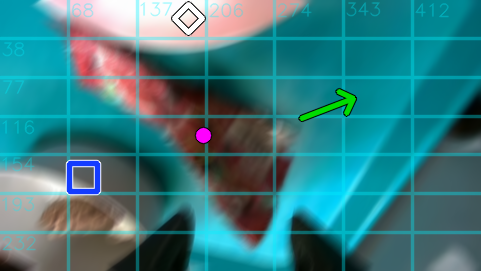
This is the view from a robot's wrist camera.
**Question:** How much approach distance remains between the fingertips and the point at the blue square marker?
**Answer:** 4 centimetres

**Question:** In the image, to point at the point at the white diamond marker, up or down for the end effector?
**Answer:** up

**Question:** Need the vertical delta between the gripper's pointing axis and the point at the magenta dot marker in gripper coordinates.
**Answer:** 2 centimetres up

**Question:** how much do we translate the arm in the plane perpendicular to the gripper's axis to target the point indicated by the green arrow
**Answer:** 6 centimetres right, 3 centimetres up

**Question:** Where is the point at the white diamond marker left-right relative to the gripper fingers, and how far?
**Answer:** 2 centimetres left

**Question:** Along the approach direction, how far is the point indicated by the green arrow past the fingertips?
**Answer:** 6 centimetres

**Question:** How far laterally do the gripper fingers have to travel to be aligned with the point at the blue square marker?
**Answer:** 9 centimetres left

